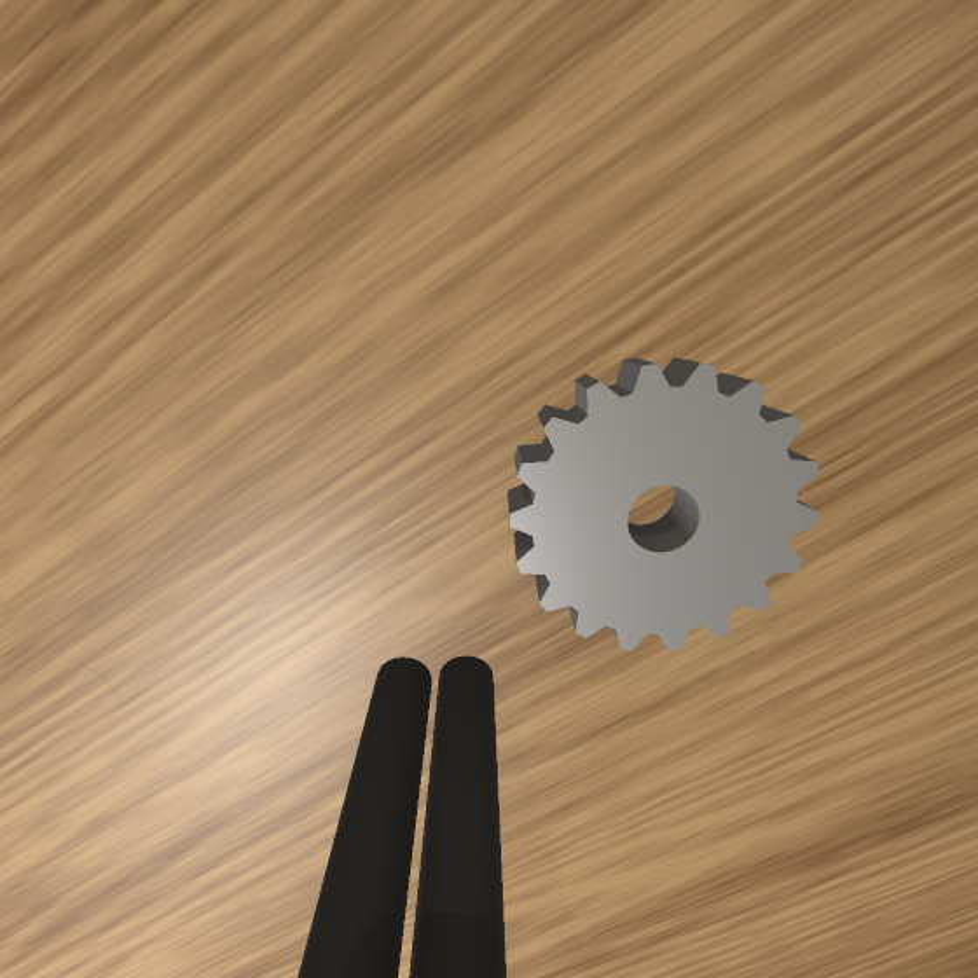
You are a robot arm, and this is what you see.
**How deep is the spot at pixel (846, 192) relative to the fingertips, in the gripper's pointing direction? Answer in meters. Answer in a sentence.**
The approach depth from the fingertips to the spot at pixel (846, 192) is about 0.009 m.

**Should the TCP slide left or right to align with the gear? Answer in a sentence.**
Relative to the end effector, the gear falls on the right.

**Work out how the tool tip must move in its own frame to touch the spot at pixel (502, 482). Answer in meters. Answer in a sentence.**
The hand-frame displacement from the fingertips to the spot at pixel (502, 482) is 0.014 m to the right, 0.040 m up and 0.009 m forward.

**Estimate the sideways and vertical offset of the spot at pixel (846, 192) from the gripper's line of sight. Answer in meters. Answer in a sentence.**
The in-plane displacement between the gripper axis and the spot at pixel (846, 192) amounts to 0.074 m to the right and 0.093 m up.

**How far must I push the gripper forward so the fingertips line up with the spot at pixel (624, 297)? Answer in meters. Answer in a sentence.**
The forward distance from the fingertips along the tool axis to the spot at pixel (624, 297) is 0.010 m.

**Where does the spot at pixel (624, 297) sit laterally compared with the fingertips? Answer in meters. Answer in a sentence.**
To be in line with the spot at pixel (624, 297), the fingertips should slide 0.036 m to the right.

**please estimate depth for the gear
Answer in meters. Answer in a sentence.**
The distance between the lens and the gear is 0.098 m.

